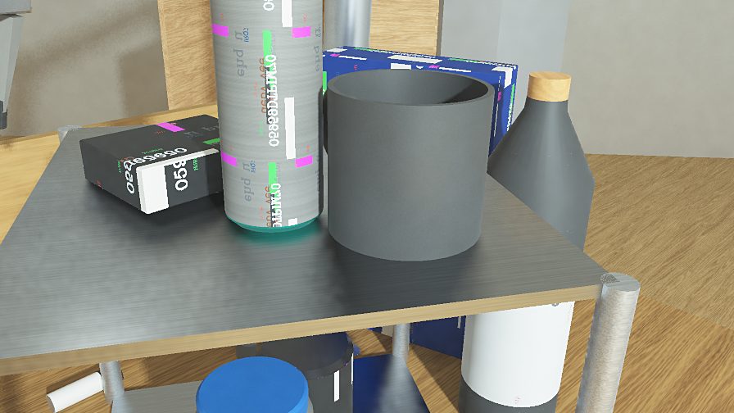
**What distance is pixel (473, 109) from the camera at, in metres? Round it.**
~0.28 m.

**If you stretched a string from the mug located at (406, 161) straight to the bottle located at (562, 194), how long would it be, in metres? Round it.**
~0.22 m.

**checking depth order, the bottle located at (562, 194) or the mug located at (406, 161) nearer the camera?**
The mug.

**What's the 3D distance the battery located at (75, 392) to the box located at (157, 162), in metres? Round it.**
~0.34 m.

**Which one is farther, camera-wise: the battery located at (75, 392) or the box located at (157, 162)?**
The battery.

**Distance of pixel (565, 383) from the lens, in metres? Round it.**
~0.63 m.

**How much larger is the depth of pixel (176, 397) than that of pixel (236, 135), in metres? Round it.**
~0.28 m.

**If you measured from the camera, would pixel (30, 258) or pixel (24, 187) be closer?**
Pixel (30, 258).

